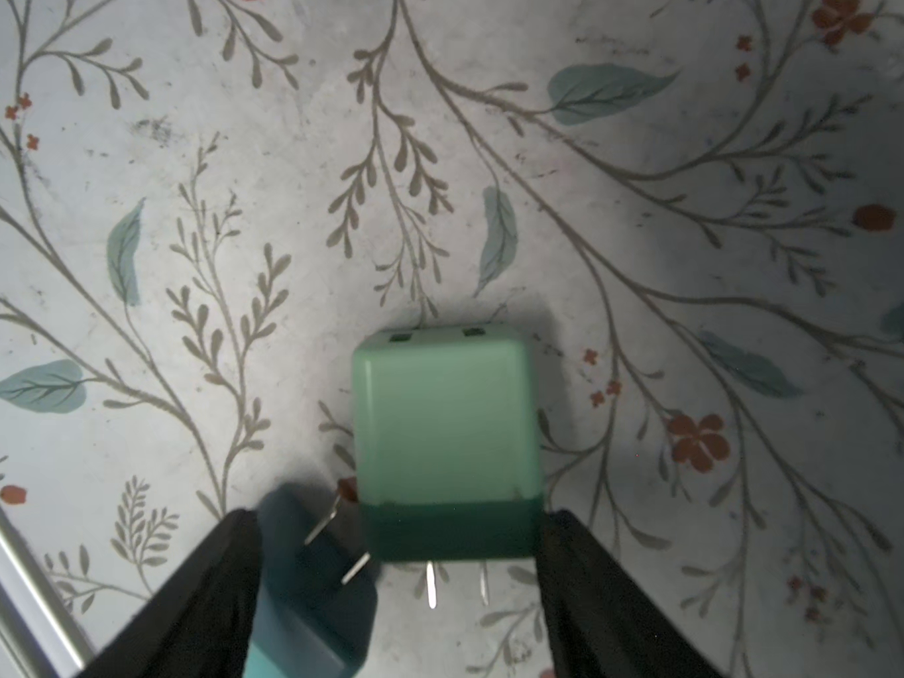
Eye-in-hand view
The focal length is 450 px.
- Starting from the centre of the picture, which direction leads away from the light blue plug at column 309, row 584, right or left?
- right
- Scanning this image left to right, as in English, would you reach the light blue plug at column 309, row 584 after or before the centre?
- before
